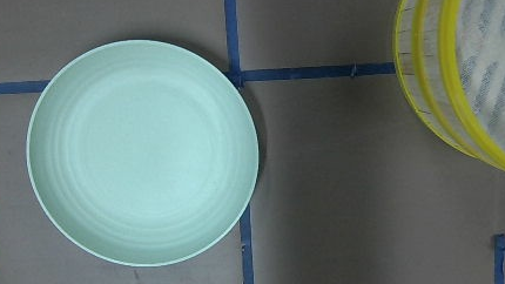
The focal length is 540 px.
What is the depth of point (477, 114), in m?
0.41
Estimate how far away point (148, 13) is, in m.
0.48
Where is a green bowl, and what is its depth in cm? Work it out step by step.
Position in the image: (142, 149)
Opposite edges: (27, 153), (257, 153)
Apparent span = 257 - 27 = 230 px
Real span: about 19.9 cm
Depth = focal length * real span / apparent span = 540 * 19.9 / 230 = 46.7 cm
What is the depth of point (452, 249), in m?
0.52
